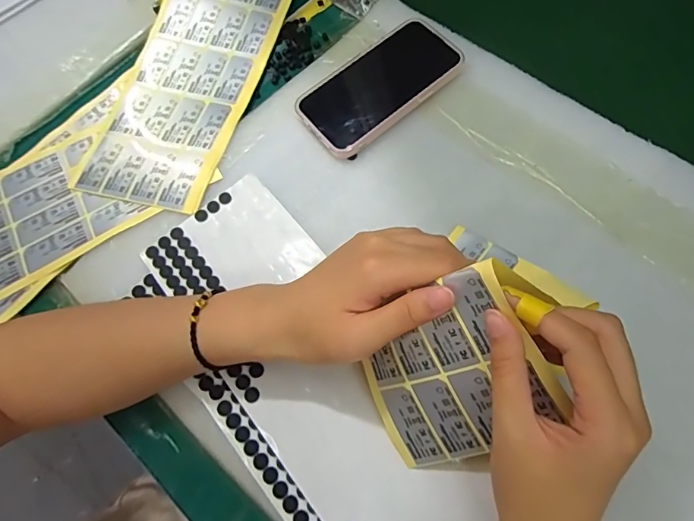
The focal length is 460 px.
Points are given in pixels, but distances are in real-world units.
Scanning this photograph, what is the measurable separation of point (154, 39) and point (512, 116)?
0.355 m

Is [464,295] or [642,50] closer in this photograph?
[464,295]

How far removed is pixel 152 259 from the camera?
1.269 feet

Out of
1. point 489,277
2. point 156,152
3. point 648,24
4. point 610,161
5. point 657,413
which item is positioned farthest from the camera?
point 648,24

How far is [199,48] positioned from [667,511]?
1.737ft

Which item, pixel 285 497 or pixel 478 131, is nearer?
pixel 285 497

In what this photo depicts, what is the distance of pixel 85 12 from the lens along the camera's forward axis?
492mm

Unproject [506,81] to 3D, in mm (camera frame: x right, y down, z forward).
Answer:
(142, -160, 378)

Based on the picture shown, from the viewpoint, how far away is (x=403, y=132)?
38.8 centimetres

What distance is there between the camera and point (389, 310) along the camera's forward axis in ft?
0.826

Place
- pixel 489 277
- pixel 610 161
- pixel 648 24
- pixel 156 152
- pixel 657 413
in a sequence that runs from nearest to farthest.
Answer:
1. pixel 489 277
2. pixel 657 413
3. pixel 610 161
4. pixel 156 152
5. pixel 648 24

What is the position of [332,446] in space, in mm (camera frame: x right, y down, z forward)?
(-7, 120, 322)

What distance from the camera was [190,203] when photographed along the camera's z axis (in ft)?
1.308

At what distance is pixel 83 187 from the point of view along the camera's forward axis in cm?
42.2

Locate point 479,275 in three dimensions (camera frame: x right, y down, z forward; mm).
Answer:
(69, 7, 232)

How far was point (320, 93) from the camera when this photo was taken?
404 mm

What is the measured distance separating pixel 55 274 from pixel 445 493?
0.341 meters

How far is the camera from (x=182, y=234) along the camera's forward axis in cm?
38.7

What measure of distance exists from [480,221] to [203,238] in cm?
22.2

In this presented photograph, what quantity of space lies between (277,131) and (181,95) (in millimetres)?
109

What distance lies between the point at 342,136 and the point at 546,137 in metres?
0.174

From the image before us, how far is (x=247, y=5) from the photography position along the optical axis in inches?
17.93

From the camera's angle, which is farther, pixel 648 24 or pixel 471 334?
pixel 648 24
